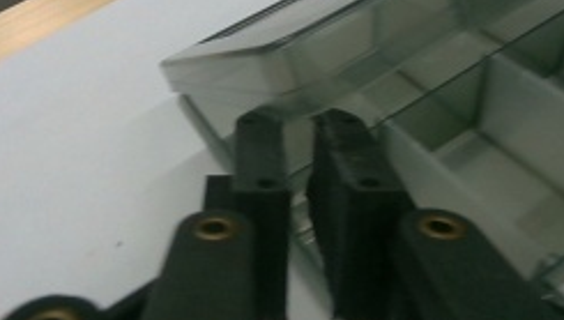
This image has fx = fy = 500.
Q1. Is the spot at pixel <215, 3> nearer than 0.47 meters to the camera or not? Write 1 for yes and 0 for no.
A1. 1

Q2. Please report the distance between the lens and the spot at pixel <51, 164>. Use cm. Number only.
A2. 23

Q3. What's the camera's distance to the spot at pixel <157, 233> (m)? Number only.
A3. 0.20

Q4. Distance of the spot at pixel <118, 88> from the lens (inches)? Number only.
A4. 10

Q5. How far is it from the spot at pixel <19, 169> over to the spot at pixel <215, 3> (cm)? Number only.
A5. 14

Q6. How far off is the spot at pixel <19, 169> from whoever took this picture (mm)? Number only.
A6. 233

